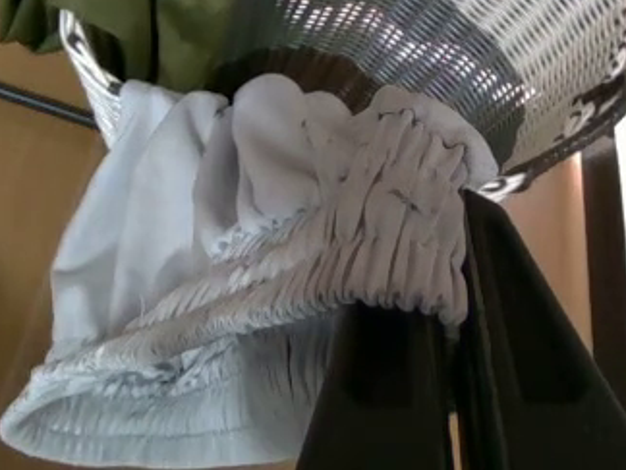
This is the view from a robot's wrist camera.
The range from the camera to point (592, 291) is 102.4 cm.
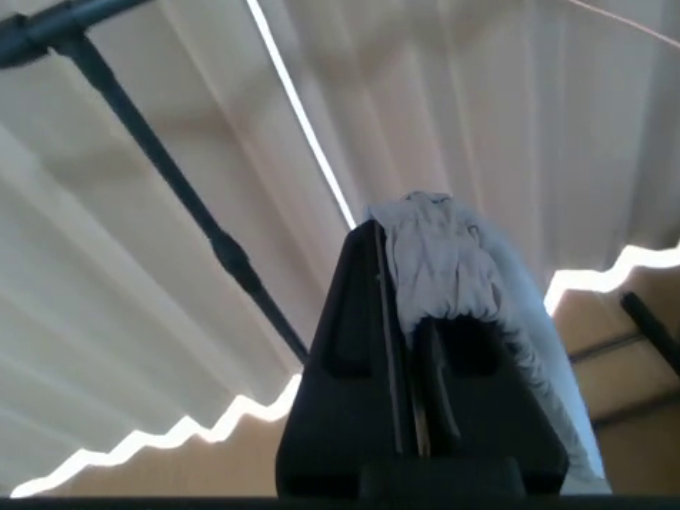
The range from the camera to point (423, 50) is 73.1 cm.
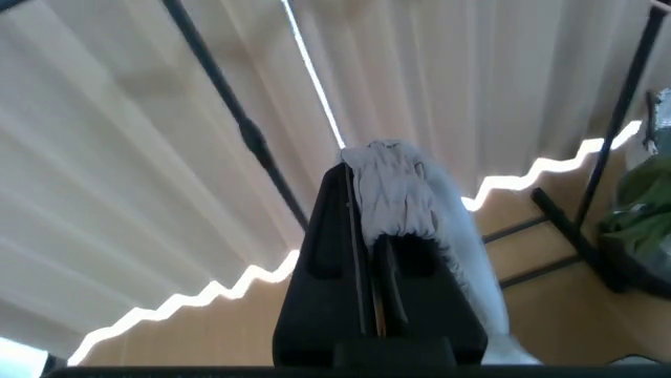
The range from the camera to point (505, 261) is 112.2 cm.
